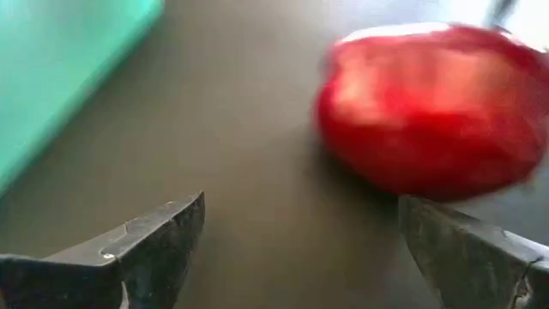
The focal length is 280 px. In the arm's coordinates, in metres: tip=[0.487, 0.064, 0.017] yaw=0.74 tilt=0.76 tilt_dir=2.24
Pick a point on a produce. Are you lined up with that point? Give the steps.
Produce: at (433, 108)
Going straight down, the gripper lands at: (297, 216)
Offset right in the image ~ 0.037 m
Offset up in the image ~ 0.022 m
Image right, in the arm's axes = (cos(yaw), sin(yaw)) = (cos(0.74), sin(0.74)) = (0.738, 0.674)
Image up, in the arm's axes = (-sin(yaw), cos(yaw)) = (-0.674, 0.738)
Move = offset right * image right + offset up * image up = 0.037 * (0.738, 0.674) + 0.022 * (-0.674, 0.738) = (0.012, 0.041) m
New position = tip + move = (0.487, 0.064) + (0.012, 0.041) = (0.499, 0.105) m
Length of the move = sqrt(0.012**2 + 0.041**2) = 0.043 m
Lined up (within 0.02 m)? 0.043 >= 0.02, so no
